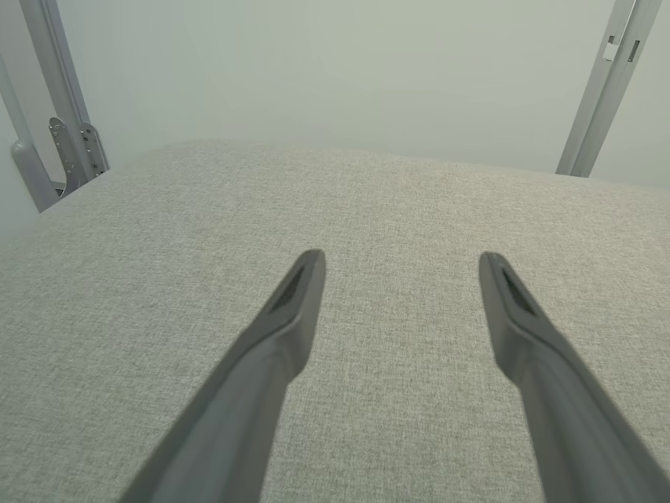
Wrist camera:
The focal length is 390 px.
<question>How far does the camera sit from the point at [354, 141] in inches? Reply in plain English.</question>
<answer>The z-distance from the camera to the point at [354, 141] is 29.6 inches.</answer>
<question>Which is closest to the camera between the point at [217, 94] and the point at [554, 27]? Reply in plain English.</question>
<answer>Of the point at [217, 94] and the point at [554, 27], the one in front from the camera's view is the point at [554, 27].</answer>
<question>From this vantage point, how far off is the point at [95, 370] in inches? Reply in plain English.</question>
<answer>In this image, the depth of the point at [95, 370] is roughly 8.3 inches.</answer>
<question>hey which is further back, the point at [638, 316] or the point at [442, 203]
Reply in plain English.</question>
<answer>When the point at [638, 316] and the point at [442, 203] are compared by camera distance, the farther is the point at [442, 203].</answer>
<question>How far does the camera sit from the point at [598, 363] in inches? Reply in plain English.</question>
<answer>From the lens, the point at [598, 363] is about 8.0 inches away.</answer>
